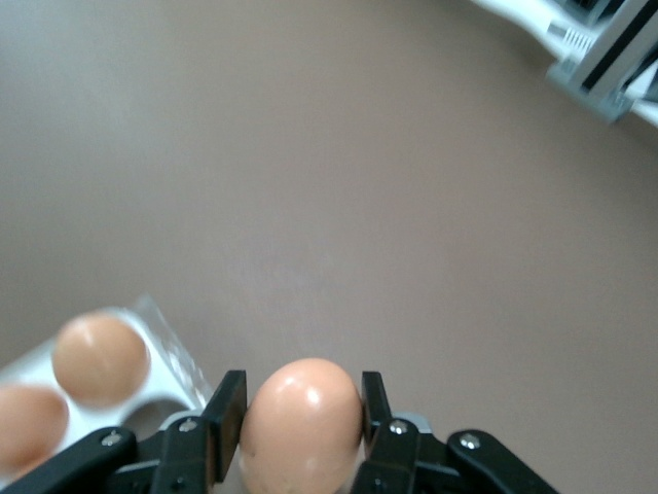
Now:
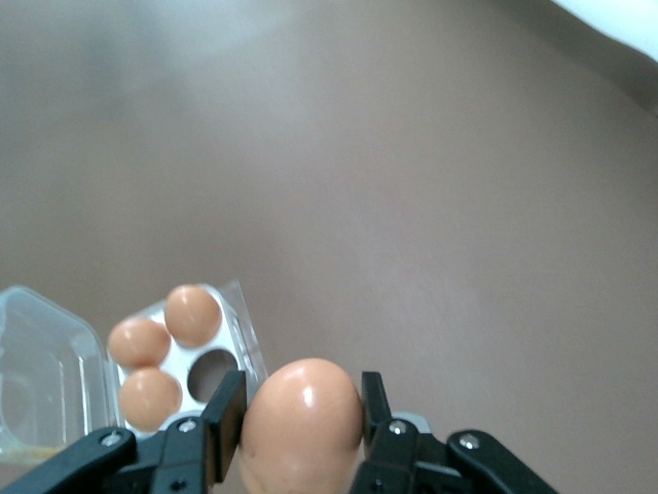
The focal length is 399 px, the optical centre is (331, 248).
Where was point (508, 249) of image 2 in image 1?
[459, 213]
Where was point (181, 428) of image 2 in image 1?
on the gripper
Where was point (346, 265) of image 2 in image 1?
[292, 253]
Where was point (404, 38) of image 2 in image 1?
out of view
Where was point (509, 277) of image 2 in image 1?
[468, 241]
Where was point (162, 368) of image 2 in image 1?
hidden
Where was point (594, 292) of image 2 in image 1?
[543, 245]
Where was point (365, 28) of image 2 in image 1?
out of view
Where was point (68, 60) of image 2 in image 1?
out of view
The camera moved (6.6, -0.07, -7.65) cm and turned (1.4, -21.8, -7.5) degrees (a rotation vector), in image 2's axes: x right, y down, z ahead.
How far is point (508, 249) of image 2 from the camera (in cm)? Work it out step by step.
Match in image 1: (459, 213)
Lens distortion: small
With the camera's turn undone = (459, 213) rotated by (-1.4, 21.8, 7.5) degrees = (664, 248)
Disparity in x = 664 - 508 = 156 px
Pixels from centre = 664 - 331 = 333 px
Depth = (focal length · move right - pixels from centre · move ahead) / disparity = (399 · 6.6 - 333 · (-7.65)) / 156 = (2633.4 - (-2547.45)) / 156 = 5180.85 / 156 = 33.2 cm
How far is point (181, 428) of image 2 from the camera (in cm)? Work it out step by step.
Match in image 1: it moves with the camera, so can't triangulate
Depth by eye ≈ 11.5 cm
